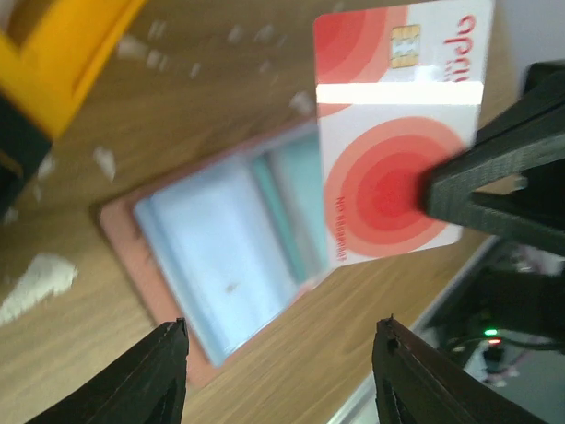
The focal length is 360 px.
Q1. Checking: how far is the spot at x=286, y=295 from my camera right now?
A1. The camera is 227mm from the spot at x=286, y=295.

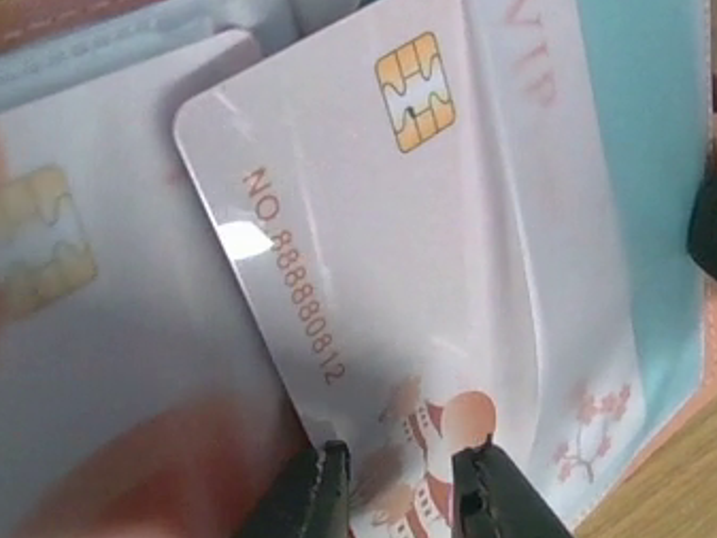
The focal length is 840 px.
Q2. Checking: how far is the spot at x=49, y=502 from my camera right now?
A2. The camera is 78mm from the spot at x=49, y=502.

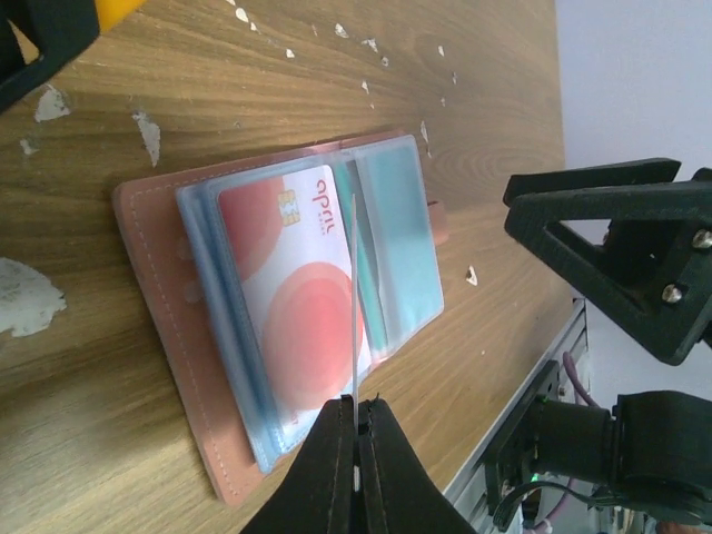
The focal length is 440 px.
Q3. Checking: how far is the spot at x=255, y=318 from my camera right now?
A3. The camera is 138mm from the spot at x=255, y=318.

